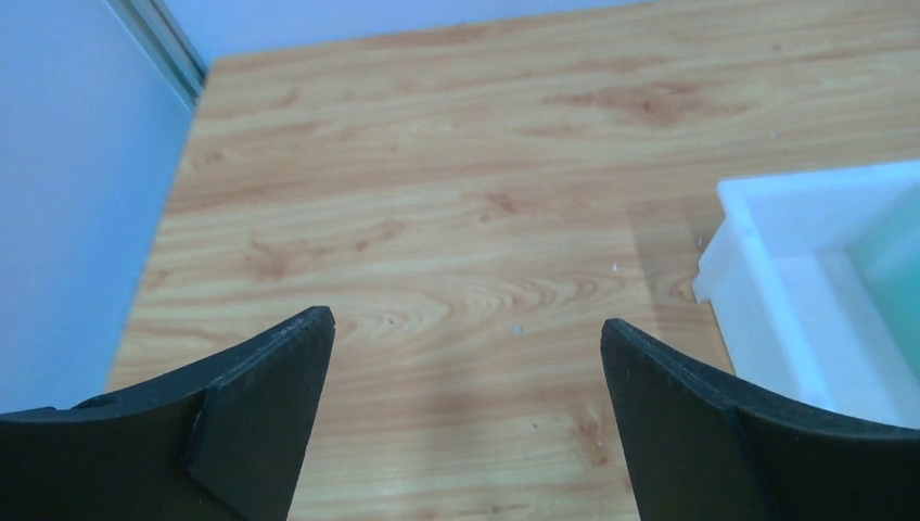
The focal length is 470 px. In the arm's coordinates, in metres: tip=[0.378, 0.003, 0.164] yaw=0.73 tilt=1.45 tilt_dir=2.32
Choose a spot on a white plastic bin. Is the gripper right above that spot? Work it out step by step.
White plastic bin: pixel (765, 287)
Where the gripper would land: (498, 438)
Offset right in the image ≈ 0.137 m
Offset up in the image ≈ 0.053 m
Image right, in the arm's axes = (cos(yaw), sin(yaw)) = (cos(0.73), sin(0.73)) = (0.745, 0.667)
Image up, in the arm's axes = (-sin(yaw), cos(yaw)) = (-0.667, 0.745)
Move = offset right × image right + offset up × image up = 0.137 × (0.745, 0.667) + 0.053 × (-0.667, 0.745) = (0.067, 0.131) m
Goal = tip + move = (0.378, 0.003) + (0.067, 0.131) = (0.445, 0.134) m
Distance to move = √(0.067² + 0.131²) = 0.147 m
Lined up (within 0.02 m)? 0.147 ≥ 0.02, so no
